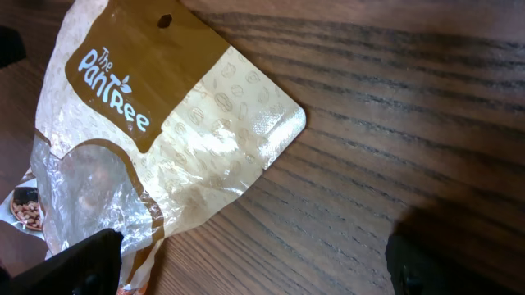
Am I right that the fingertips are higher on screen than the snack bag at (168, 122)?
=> No.
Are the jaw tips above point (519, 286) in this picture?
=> Yes.
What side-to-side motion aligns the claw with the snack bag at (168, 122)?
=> 3.9 cm left.
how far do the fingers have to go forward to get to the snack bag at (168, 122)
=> 3.6 cm in the pointing direction.
